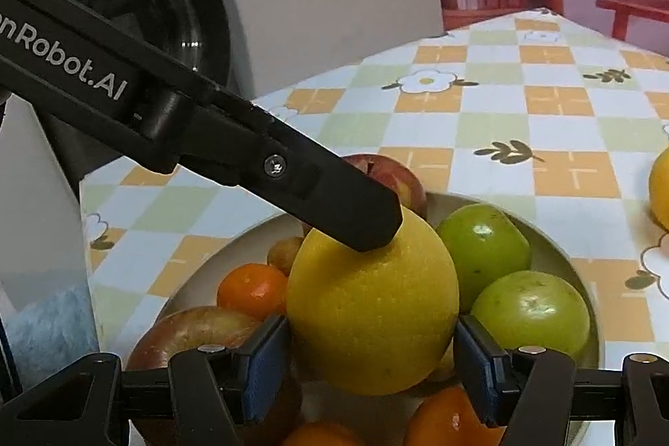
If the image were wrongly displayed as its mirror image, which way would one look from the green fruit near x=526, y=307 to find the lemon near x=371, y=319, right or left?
right
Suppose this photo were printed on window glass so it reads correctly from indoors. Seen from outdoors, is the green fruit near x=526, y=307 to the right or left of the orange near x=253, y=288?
left
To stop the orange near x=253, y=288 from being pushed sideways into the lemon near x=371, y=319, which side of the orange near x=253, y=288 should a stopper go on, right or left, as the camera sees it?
right
